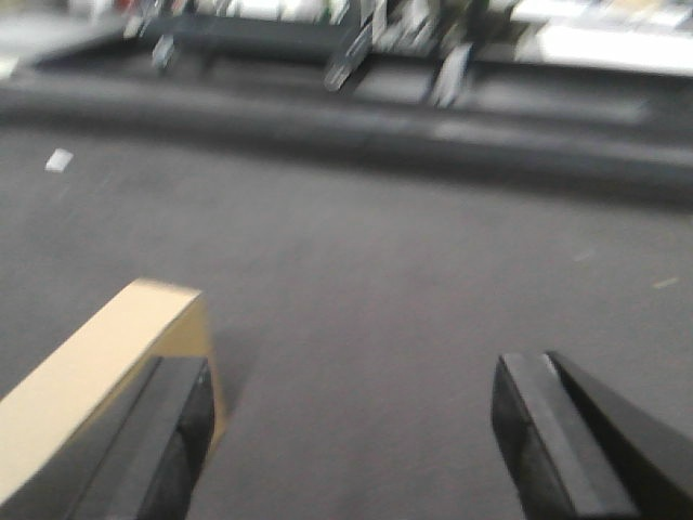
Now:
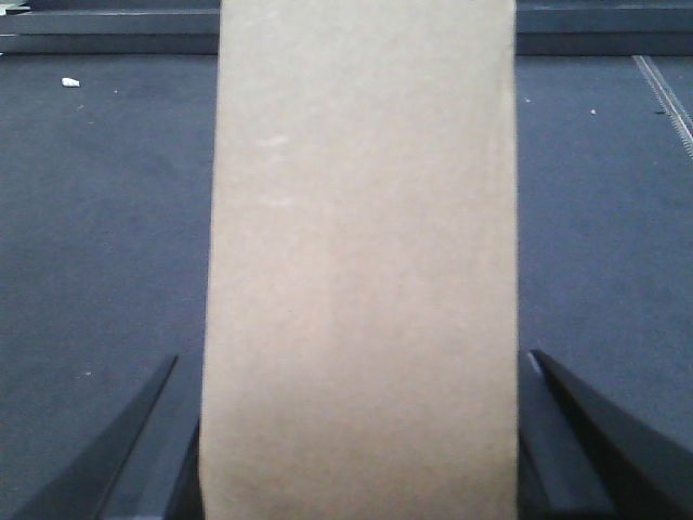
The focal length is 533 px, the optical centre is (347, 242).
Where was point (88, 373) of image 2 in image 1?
out of view
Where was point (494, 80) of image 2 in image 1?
out of view
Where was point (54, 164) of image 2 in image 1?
[9, 269]
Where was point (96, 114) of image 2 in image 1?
[77, 207]
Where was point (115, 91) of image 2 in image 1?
[106, 180]
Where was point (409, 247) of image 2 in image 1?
out of view
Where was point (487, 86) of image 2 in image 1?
out of view
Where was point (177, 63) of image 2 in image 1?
[182, 155]
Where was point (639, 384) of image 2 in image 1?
out of view
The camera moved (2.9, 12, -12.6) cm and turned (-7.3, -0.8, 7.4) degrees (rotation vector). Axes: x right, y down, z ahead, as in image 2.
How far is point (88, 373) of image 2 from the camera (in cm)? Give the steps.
In image 1: out of view, so can't triangulate
Estimated depth ≈ 49.7 cm
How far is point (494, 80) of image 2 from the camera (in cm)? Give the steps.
In image 1: out of view, so can't triangulate
Estimated depth ≈ 8.0 cm
